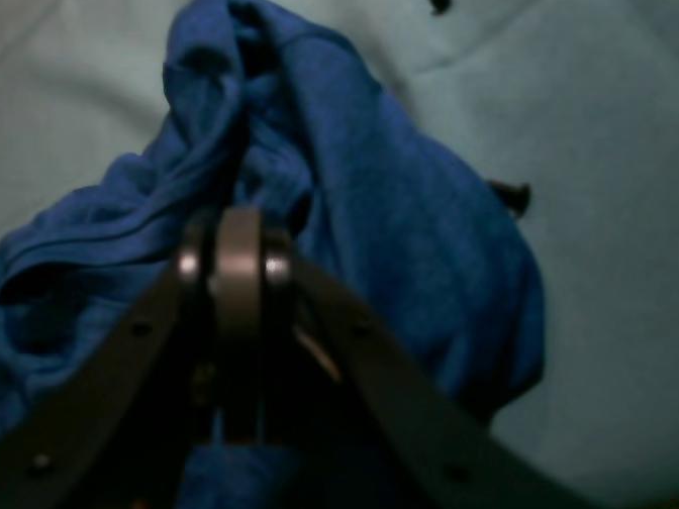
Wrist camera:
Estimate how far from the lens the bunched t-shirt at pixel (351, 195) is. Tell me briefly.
The estimated depth of the bunched t-shirt at pixel (351, 195) from the camera is 19.5 cm.
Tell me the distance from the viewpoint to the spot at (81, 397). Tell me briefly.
In camera coordinates, the spot at (81, 397) has a depth of 6.4 cm.
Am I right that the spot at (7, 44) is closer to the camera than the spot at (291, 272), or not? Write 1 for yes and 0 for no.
0
